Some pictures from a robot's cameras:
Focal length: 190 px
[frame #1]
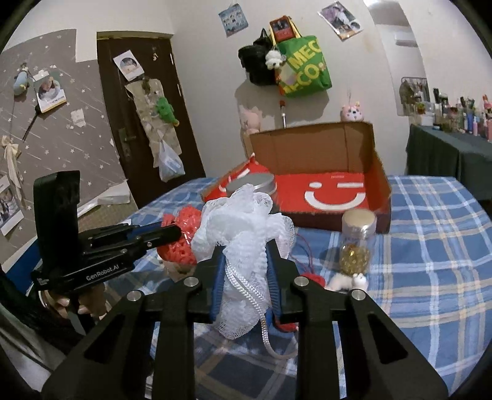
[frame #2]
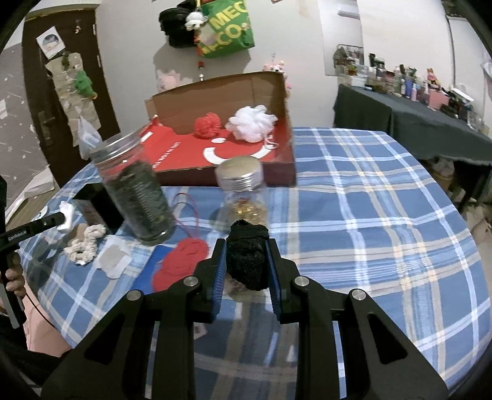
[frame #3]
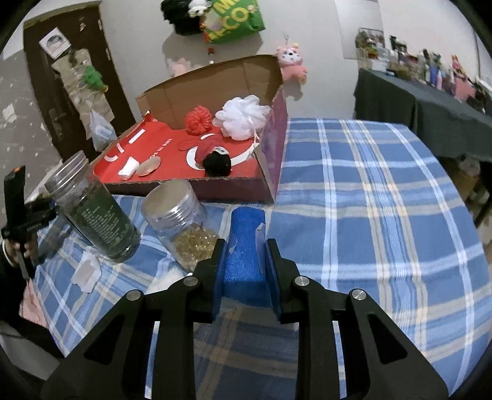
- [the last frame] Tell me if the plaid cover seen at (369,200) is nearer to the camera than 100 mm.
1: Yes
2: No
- 2
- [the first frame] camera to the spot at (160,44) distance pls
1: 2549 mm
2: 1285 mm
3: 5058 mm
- 2
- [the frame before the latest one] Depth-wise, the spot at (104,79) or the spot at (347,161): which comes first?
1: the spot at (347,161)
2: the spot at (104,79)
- 1
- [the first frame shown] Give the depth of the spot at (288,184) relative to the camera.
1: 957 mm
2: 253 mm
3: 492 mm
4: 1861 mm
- 3
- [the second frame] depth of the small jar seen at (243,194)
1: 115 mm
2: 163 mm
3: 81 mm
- 2
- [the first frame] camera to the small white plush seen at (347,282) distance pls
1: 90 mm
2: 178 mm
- 2
